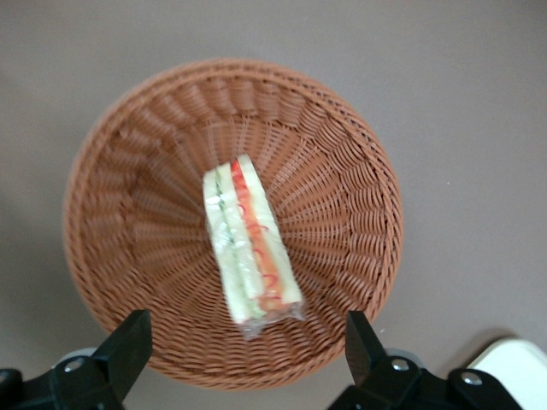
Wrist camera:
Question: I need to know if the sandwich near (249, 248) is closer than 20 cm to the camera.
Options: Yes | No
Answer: No

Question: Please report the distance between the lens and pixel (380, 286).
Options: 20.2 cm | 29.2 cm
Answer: 29.2 cm

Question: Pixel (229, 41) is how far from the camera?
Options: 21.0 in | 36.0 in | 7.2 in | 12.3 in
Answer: 12.3 in

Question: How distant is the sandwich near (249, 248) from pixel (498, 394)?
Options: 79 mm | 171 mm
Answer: 171 mm

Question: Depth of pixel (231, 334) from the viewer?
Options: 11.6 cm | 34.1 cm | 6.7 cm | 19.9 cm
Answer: 34.1 cm

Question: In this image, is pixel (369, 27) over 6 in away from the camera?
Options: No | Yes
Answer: Yes

